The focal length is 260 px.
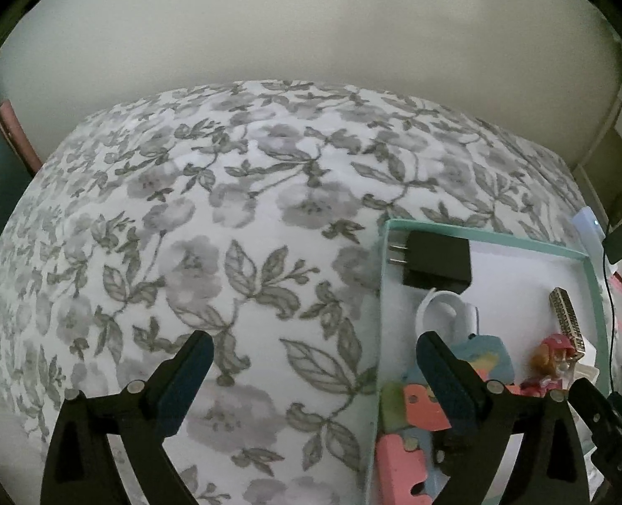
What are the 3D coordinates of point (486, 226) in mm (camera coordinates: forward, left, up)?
(224, -185, 29)

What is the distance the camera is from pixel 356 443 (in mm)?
138

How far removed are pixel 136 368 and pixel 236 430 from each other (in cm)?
10.0

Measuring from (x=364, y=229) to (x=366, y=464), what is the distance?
0.631 feet

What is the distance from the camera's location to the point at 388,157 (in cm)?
26.3

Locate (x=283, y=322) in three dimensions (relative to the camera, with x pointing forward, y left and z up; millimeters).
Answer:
(184, 20, -52)

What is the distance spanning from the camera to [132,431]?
0.141 ft

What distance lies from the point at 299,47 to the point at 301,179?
320mm

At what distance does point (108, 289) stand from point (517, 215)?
1.527ft

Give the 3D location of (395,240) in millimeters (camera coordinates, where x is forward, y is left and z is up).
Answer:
(199, -68, 10)

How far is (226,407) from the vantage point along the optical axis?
0.499ft

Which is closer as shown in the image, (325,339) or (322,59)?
(325,339)

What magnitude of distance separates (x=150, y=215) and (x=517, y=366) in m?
0.393

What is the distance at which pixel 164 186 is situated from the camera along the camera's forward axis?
0.261m

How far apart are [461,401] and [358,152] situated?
0.260 meters

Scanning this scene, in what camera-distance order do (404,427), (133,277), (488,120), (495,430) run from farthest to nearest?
(488,120) → (133,277) → (404,427) → (495,430)

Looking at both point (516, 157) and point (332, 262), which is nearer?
point (332, 262)

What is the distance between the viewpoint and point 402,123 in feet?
1.017

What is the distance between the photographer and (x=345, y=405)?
0.503 ft

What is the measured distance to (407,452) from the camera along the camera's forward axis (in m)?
0.115

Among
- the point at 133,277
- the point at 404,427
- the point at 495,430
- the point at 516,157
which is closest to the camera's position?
the point at 495,430

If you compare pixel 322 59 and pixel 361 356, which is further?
pixel 322 59

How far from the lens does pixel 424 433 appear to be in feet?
0.400
